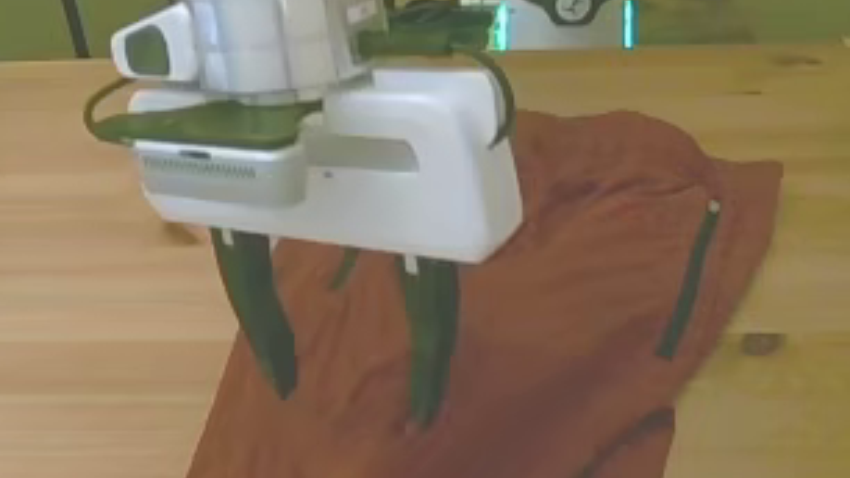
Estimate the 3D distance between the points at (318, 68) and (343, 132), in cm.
3.2
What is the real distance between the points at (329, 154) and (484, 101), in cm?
8.0
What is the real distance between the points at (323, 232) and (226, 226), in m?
0.070
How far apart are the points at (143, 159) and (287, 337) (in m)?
0.118
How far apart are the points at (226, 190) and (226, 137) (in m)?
0.026
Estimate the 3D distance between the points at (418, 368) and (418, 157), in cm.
11.0
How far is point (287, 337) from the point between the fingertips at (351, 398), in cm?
4.7
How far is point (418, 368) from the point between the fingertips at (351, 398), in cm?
6.5
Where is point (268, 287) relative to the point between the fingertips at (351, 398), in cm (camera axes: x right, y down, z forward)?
-4.2, -5.5, 0.2
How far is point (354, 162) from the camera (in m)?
0.475
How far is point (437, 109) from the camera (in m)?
0.439
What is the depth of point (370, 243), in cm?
48.2
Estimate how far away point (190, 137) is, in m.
0.529
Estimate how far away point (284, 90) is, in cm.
45.4
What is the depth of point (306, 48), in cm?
44.9
